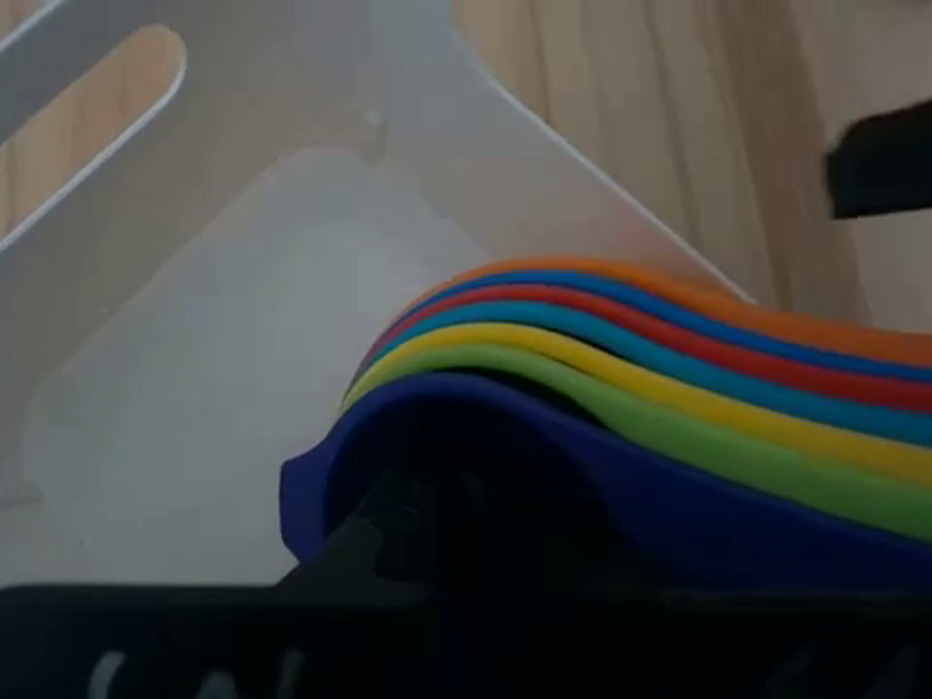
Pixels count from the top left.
- end effector tip to the white basket seen at [282, 207] distance: 9.9 centimetres
